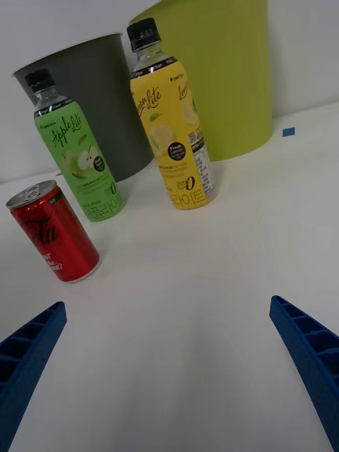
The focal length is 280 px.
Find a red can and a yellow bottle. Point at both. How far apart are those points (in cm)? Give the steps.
Red can: at (54, 231), depth ≈ 27.4 cm
Yellow bottle: at (173, 121), depth ≈ 29.7 cm
Difference in the image plane ≈ 16.7 cm
Depth difference = 29.7 - 27.4 = 2.3 cm
Total distance = √(difference in the image plane² + depth difference²) = √(16.7² + 2.3²) = 16.9 cm
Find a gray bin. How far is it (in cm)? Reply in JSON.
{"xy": [99, 99], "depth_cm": 46.1}
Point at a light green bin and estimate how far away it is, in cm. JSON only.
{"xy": [218, 71], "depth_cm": 37.9}
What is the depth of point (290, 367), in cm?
16.4
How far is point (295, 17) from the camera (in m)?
0.459
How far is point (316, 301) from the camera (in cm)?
19.4
